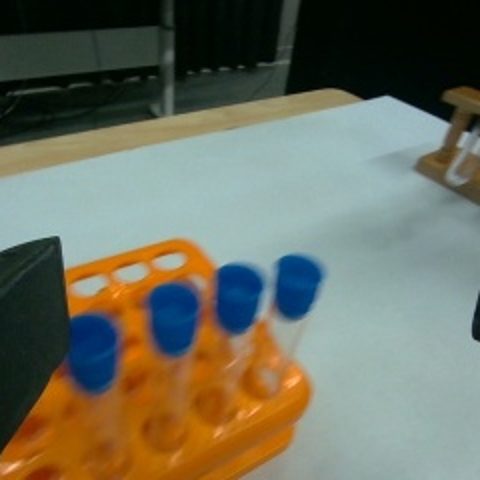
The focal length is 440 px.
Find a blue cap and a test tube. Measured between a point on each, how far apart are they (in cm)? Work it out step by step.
Blue cap: at (173, 303), depth ≈ 12.5 cm
Test tube: at (93, 355), depth ≈ 10.9 cm
Gap in the image plane ≈ 2.1 cm
Depth gap = 12.5 − 10.9 = 1.6 cm
Distance = √(gap in the image plane² + depth gap²) = √(2.1² + 1.6²) = 2.6 cm
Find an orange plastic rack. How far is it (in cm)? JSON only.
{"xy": [231, 443], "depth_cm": 16.7}
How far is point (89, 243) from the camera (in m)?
0.320
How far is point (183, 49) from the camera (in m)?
2.244
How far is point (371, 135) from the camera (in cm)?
51.6
